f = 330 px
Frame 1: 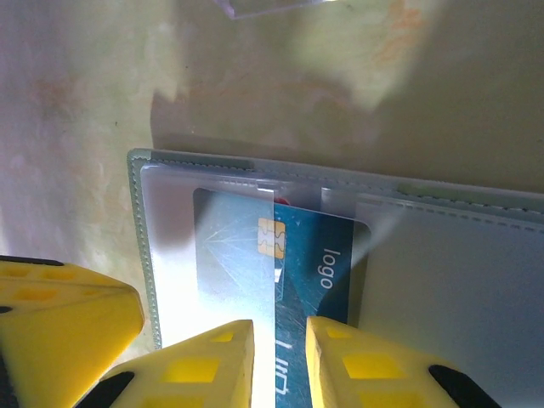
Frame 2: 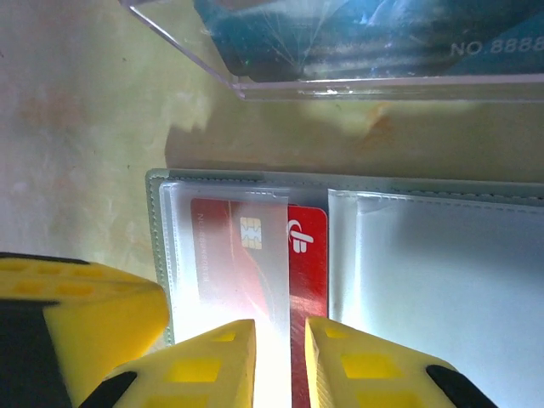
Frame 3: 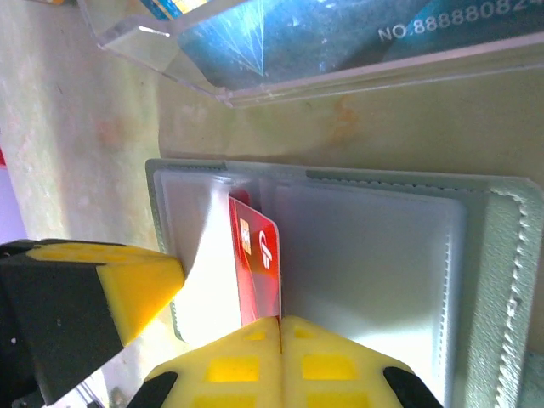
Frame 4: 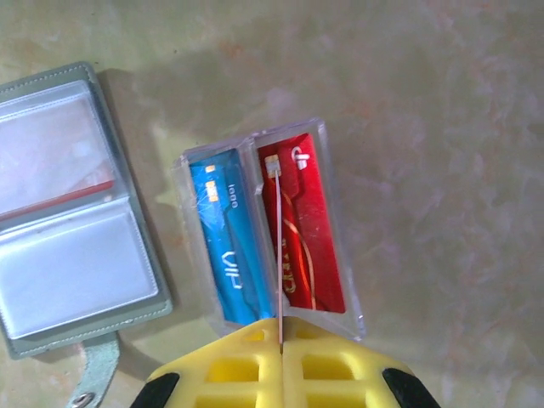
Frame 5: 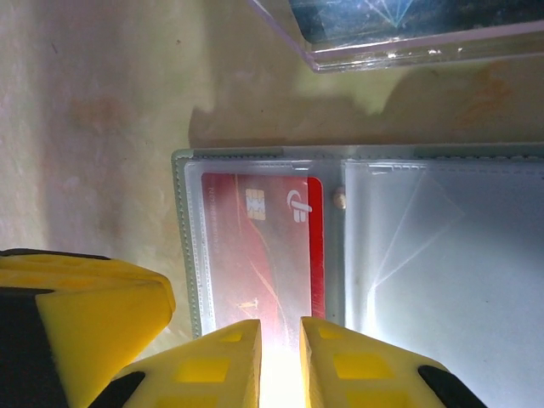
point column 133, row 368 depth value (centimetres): 6.5
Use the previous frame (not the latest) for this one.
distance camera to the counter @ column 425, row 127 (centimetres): 20.9
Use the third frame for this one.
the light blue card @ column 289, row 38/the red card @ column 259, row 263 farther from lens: red card
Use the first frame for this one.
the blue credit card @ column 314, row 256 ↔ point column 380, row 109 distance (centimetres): 3.9
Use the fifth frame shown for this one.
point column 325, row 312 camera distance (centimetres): 10.8
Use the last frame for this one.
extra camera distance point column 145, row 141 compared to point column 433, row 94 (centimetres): 8.3
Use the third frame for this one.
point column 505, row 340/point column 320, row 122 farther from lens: point column 320, row 122
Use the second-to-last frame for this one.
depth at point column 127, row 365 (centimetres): 21.1
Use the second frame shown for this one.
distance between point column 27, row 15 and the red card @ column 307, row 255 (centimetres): 20.2
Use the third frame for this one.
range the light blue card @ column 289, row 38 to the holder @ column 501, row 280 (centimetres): 7.6
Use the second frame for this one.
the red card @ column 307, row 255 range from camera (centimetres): 10.5
